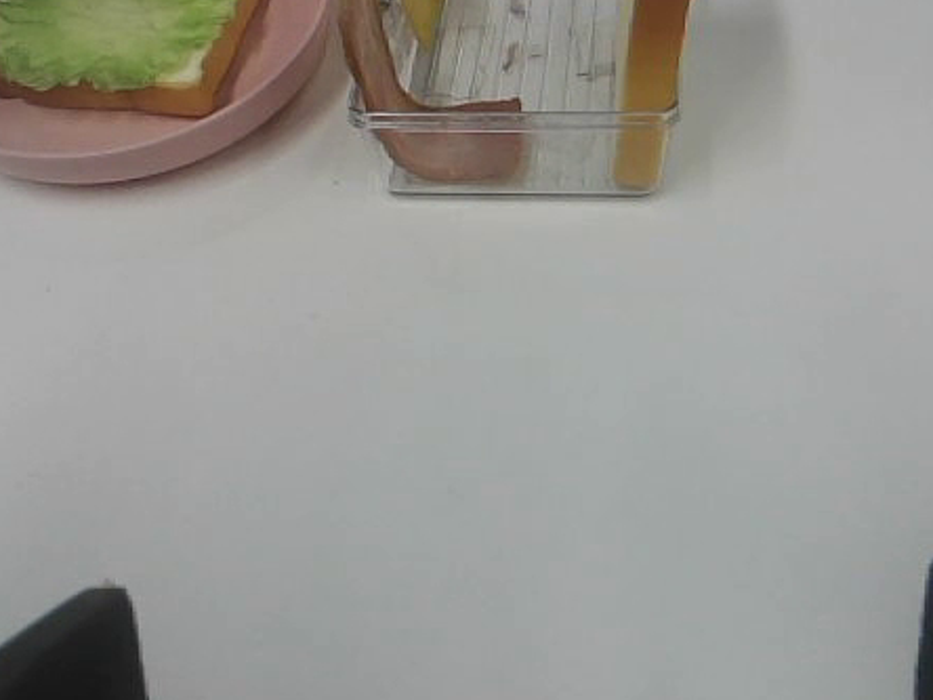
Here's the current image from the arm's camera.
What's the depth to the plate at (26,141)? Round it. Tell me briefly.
About 19 inches from the camera.
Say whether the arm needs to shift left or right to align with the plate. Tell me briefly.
Left, that's it.
